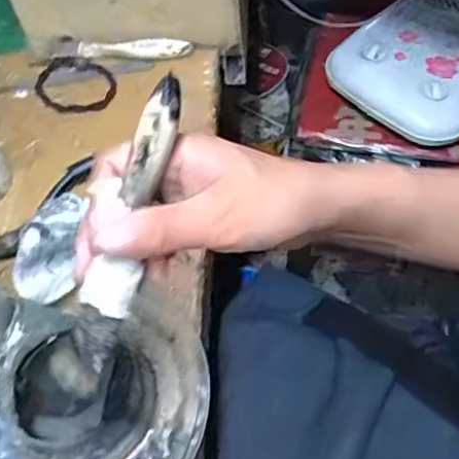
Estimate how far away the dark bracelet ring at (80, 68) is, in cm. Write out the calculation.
Edge pixels: (34, 85), (117, 85)
Physical size across the line of sight: about 7.4 cm
Size in the image = 117 - 34 = 83 px
Focal length: about 600 px
Depth = focal length * physical size / size in the image = 600 * 7.4 / 83 = 53.5 cm
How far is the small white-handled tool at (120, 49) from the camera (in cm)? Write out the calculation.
Edge pixels: (46, 48), (194, 50)
Physical size across the line of sight: about 13.7 cm
Size in the image = sqrt((194 - 46)^2 + (50 - 48)^2) = 148 px
Depth = focal length * physical size / size in the image = 600 * 13.7 / 148 = 55.5 cm
